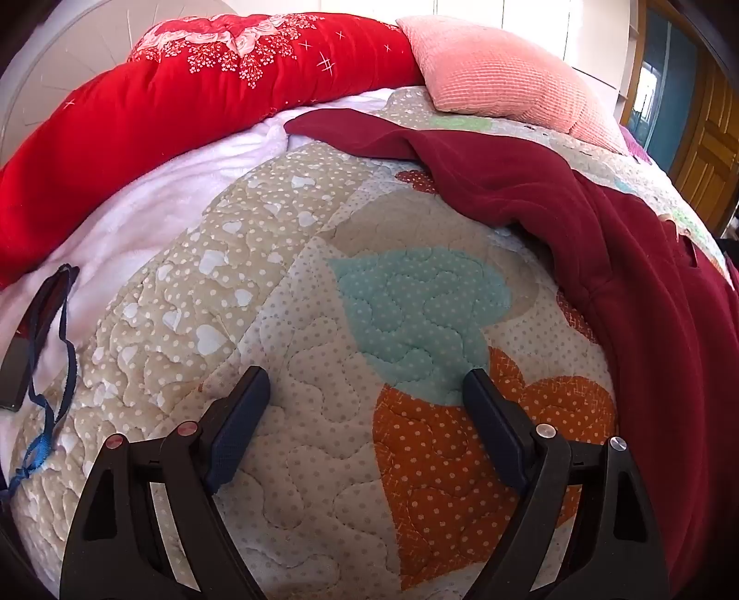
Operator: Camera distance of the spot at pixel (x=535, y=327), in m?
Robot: 0.124 metres.
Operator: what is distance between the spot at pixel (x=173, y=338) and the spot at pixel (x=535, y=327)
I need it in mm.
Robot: 178 millimetres.
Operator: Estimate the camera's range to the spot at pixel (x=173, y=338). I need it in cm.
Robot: 11.5 centimetres.
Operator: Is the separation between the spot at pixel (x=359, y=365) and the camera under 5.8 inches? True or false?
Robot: True.
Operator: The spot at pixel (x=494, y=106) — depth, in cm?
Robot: 31.3 centimetres.
